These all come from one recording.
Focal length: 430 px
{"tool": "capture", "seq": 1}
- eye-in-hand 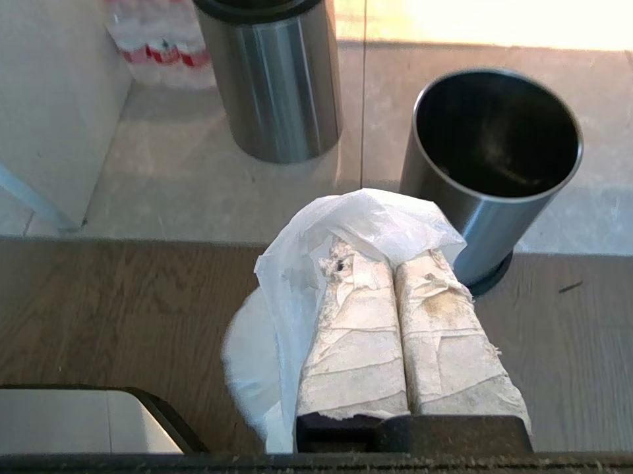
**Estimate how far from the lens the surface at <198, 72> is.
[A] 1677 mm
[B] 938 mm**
B

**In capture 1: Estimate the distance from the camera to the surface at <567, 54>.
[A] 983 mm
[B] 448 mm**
A

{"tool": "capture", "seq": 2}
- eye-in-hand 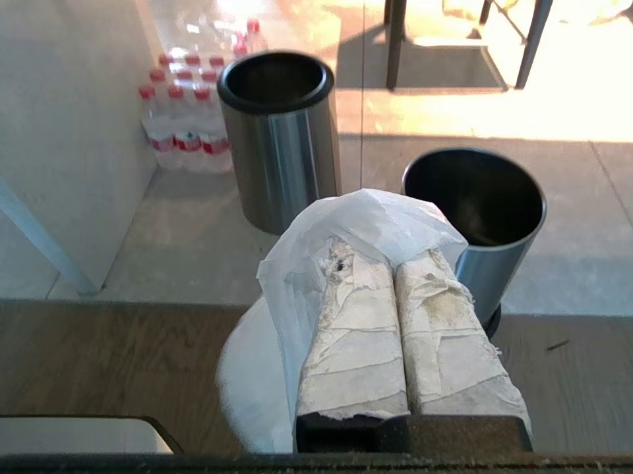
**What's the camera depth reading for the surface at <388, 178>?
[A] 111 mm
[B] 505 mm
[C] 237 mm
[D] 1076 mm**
D

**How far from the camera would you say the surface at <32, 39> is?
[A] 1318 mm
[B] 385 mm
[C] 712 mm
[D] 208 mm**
C

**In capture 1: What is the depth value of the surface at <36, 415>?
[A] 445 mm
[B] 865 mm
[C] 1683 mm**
A

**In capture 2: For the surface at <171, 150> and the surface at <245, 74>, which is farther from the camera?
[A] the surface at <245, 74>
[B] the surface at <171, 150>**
B

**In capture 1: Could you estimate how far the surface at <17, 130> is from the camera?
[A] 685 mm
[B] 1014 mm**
A

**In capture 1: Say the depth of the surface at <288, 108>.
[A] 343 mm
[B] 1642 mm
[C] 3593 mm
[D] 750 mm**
D

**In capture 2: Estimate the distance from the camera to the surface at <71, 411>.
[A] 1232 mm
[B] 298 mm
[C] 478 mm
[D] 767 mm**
D

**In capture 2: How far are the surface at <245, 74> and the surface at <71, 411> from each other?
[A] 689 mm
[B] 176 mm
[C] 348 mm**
A

